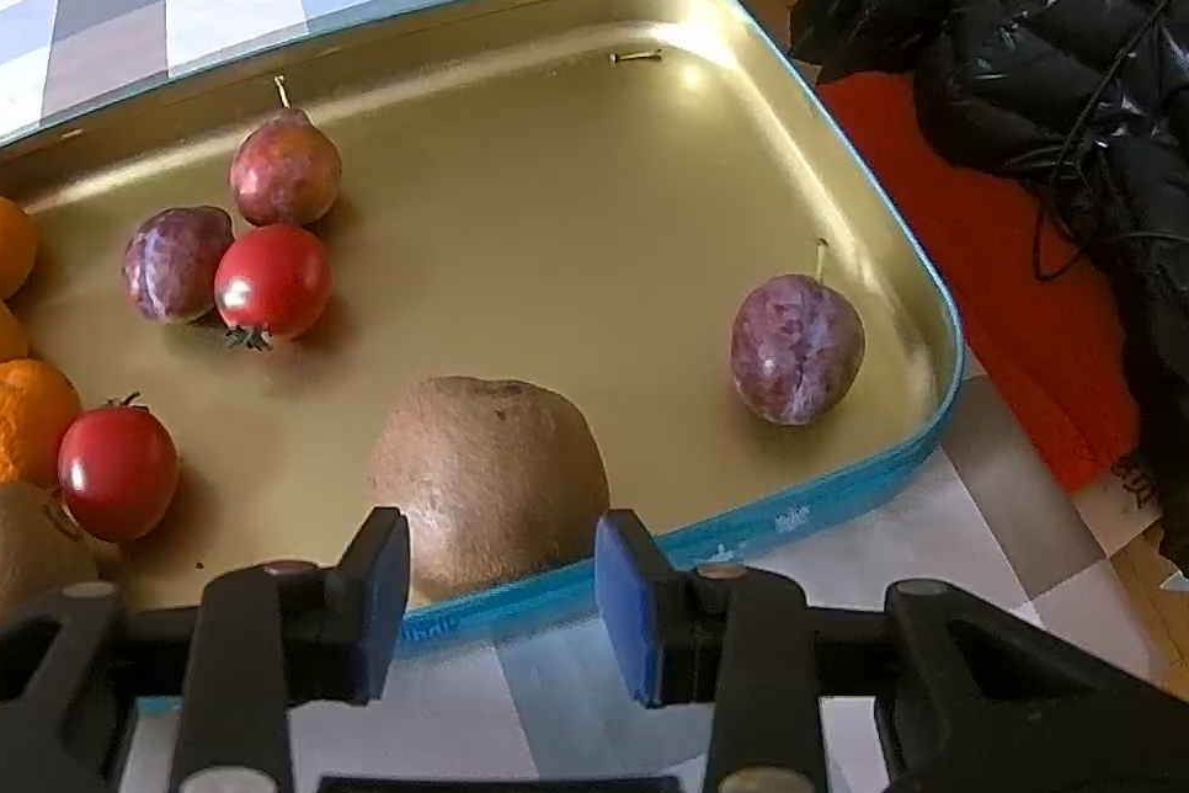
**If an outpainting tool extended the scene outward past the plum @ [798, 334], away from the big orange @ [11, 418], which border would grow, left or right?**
right

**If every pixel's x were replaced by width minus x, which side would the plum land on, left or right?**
left

